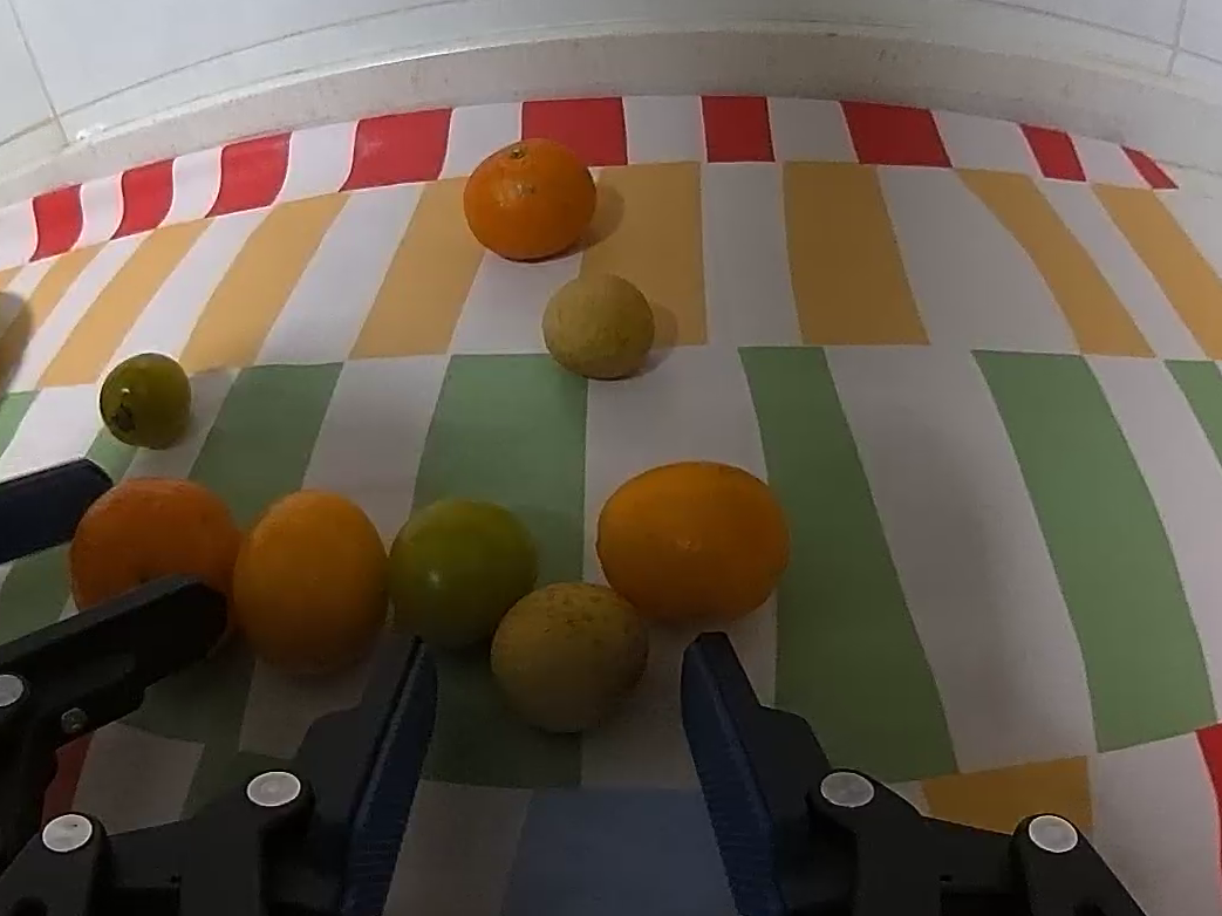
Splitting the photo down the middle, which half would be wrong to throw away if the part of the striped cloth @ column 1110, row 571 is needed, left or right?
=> right
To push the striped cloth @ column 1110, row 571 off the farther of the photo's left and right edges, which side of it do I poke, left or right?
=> right
